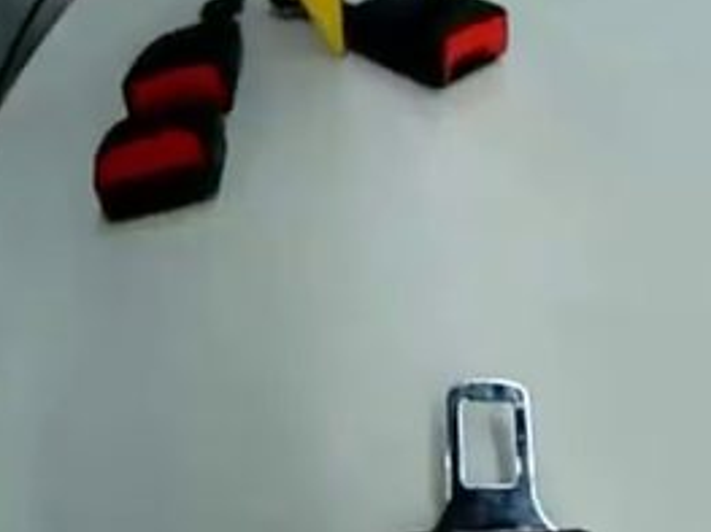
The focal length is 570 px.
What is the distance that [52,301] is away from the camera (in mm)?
202

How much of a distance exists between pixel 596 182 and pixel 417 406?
4.72 inches

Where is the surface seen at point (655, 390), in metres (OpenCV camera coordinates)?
(0.091, 0.036, 0.153)

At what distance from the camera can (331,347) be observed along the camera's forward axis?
0.175 meters

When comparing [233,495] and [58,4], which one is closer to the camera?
[233,495]

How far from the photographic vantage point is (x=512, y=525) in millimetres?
120

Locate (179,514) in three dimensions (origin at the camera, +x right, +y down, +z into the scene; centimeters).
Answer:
(-5.2, 6.7, 14.6)

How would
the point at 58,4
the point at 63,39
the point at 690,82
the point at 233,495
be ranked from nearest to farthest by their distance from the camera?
the point at 233,495 < the point at 690,82 < the point at 63,39 < the point at 58,4

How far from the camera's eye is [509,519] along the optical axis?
0.400ft

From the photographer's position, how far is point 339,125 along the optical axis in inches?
9.67

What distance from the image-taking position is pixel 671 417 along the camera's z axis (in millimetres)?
147

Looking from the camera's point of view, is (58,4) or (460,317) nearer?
(460,317)

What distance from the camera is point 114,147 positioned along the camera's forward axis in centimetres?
20.5

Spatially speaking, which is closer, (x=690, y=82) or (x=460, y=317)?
(x=460, y=317)

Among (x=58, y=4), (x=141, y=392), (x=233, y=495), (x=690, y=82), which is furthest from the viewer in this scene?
(x=58, y=4)

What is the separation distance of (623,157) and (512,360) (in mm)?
114

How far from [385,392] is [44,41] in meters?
0.398

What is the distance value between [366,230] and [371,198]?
17mm

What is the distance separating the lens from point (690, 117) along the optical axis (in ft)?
0.789

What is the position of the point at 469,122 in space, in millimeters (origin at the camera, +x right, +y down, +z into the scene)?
(47, -63, 240)

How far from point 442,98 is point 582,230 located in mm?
96

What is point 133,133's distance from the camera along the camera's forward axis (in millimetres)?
207

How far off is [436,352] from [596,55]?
0.676 ft
